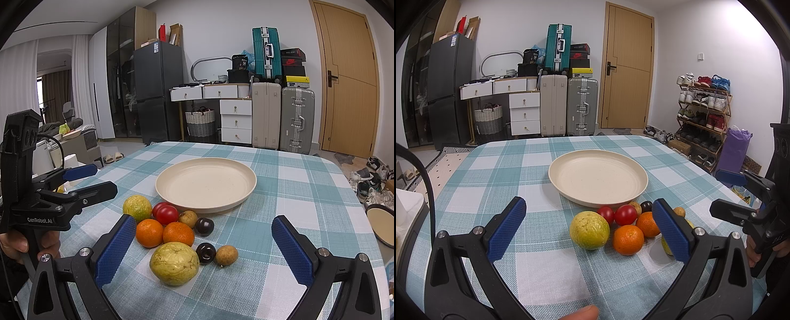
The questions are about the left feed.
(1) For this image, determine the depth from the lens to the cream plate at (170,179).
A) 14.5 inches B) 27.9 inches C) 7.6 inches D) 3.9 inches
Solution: A
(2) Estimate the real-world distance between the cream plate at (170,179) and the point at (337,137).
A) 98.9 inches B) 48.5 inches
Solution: A
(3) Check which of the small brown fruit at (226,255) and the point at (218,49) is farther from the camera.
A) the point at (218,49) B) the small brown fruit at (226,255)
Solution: A
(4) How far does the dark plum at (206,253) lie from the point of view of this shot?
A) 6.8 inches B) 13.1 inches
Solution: A
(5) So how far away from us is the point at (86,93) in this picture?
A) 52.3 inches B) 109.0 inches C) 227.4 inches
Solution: B
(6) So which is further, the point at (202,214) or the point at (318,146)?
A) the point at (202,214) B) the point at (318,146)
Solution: B
